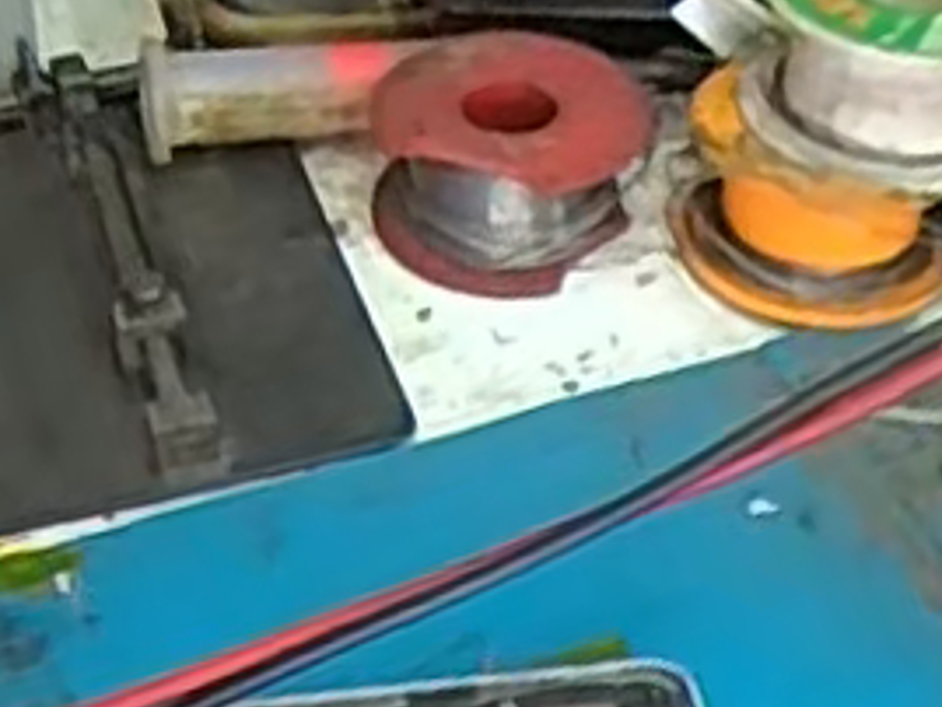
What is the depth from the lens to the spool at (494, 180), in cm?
39.6
